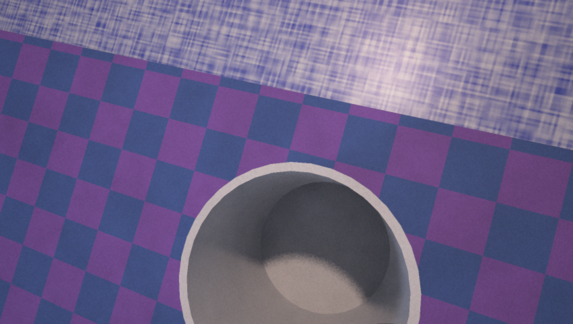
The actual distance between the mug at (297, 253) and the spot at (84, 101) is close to nineteen centimetres.
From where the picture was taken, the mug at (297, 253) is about nineteen centimetres away.
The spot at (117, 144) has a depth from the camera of twenty-three centimetres.
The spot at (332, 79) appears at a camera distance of twenty centimetres.
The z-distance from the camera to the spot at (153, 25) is twenty-four centimetres.
